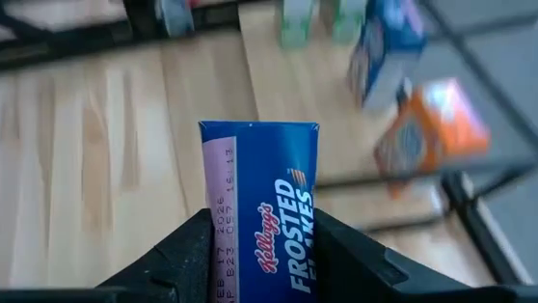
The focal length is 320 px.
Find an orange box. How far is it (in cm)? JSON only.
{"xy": [437, 131], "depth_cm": 28.2}
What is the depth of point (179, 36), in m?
0.584
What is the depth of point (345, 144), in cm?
41.8
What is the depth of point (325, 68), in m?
0.480
